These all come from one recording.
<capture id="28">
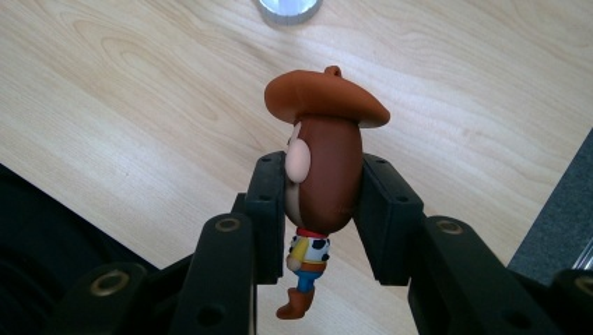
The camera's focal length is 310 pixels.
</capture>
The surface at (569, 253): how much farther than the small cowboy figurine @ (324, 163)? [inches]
Roughly 36.0 inches
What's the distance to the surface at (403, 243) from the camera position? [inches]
Roughly 3.0 inches
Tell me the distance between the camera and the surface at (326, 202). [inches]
Roughly 3.5 inches
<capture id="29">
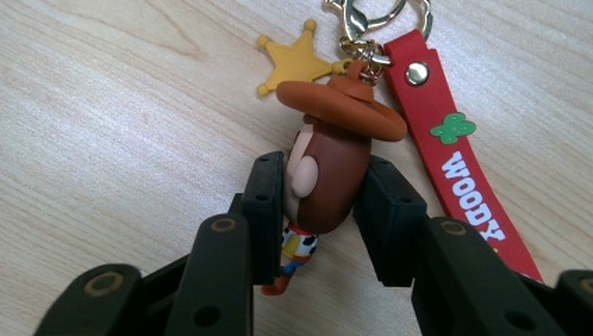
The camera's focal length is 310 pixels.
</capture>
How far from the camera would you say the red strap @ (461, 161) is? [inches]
Roughly 4.1 inches
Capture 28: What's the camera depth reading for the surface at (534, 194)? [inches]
Roughly 10.0 inches
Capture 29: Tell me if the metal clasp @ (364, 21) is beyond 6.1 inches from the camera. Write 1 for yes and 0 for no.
0
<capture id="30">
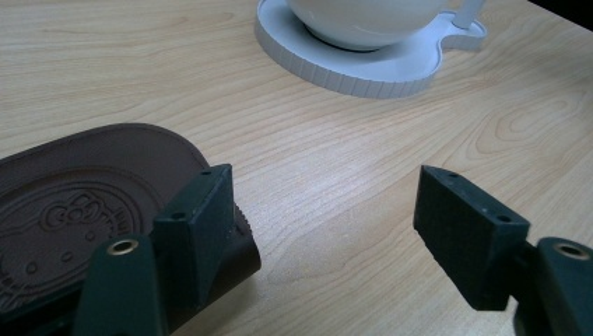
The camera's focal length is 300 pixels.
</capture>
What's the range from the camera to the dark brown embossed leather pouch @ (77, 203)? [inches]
Roughly 4.1 inches
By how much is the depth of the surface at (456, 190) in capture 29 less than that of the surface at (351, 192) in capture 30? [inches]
2.5 inches
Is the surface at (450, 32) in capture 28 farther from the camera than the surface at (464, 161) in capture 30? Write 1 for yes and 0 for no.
1
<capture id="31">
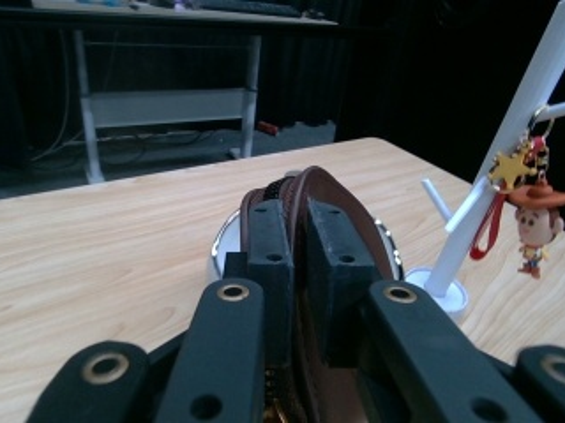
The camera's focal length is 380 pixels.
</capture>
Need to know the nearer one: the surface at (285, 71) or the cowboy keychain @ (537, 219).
The cowboy keychain @ (537, 219)
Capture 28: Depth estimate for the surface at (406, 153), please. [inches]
Roughly 10.2 inches
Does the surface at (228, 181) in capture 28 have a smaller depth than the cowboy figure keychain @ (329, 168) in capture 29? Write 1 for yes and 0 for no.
0
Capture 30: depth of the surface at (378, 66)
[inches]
Roughly 9.3 inches
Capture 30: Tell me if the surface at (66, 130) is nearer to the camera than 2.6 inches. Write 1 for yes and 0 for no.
0
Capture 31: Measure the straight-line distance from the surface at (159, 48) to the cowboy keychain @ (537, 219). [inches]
Roughly 65.2 inches
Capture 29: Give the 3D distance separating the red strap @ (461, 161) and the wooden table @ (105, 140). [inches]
Roughly 4.9 inches
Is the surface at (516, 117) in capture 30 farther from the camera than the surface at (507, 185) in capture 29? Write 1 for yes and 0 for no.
1
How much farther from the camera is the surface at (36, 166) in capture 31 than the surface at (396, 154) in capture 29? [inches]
63.2 inches
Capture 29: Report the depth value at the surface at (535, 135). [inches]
Roughly 4.2 inches
